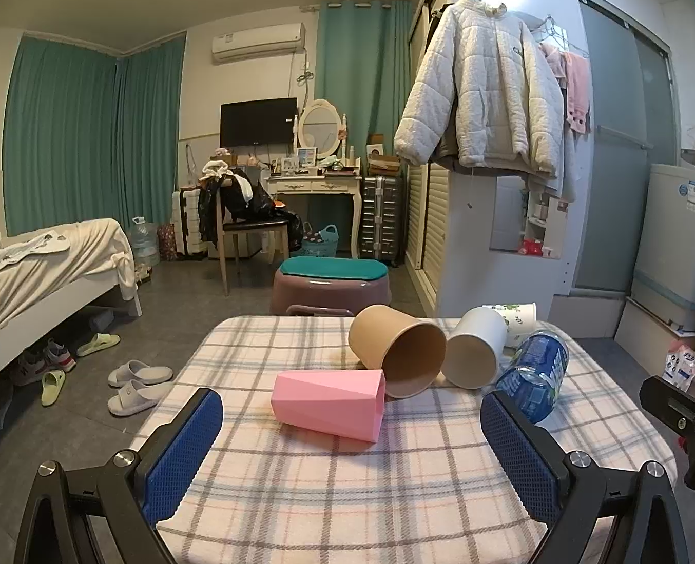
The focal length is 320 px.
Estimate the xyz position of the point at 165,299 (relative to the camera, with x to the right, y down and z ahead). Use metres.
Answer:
(-1.189, 0.099, 1.816)

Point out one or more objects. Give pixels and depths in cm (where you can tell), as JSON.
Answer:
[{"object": "brown paper cup", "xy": [396, 351]}, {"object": "leaf-patterned white cup", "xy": [514, 318], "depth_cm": 39.1}, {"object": "blue bottle", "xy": [535, 375], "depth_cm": 25.1}, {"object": "bed", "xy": [29, 280]}, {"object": "teal cushion", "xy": [333, 269], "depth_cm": 89.6}, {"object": "plaid-covered table", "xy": [363, 490], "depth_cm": 21.0}]

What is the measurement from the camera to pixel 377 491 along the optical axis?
208mm

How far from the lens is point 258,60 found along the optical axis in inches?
92.02

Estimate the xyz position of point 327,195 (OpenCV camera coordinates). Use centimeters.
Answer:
(-16.7, -71.6, 253.2)

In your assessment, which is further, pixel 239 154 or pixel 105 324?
pixel 239 154

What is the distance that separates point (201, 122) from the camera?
2567mm

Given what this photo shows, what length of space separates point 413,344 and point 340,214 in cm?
229.1

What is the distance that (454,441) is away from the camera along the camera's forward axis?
0.848 feet

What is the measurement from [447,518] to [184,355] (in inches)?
53.21

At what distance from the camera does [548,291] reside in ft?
4.294

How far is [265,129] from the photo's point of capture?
2524 millimetres

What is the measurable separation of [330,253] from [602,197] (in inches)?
66.74

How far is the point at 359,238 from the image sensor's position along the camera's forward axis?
2463mm

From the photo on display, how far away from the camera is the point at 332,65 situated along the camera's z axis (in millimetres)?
2341

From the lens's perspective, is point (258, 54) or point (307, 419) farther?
point (258, 54)

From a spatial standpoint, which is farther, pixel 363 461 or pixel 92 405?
pixel 92 405

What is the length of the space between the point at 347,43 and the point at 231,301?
2.414 meters
